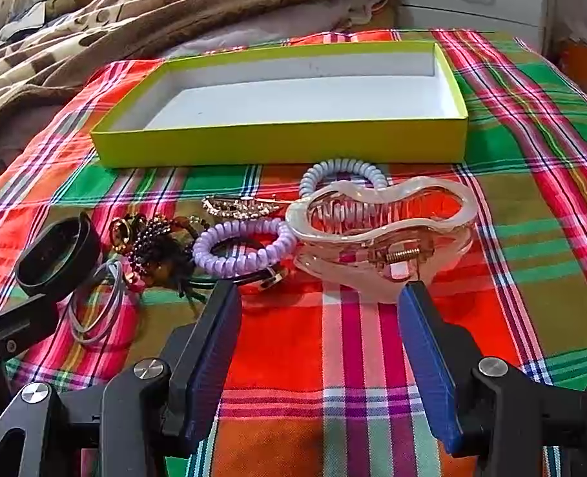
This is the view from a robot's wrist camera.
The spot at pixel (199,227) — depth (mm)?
~218 millimeters.
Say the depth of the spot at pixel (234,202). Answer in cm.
~23.6 centimeters.
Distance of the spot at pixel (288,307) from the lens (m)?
~0.184 meters.
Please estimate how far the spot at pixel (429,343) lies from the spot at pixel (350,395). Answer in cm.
~7.1 centimeters.
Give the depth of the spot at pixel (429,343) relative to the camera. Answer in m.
~0.088 meters.
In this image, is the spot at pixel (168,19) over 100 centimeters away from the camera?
No.
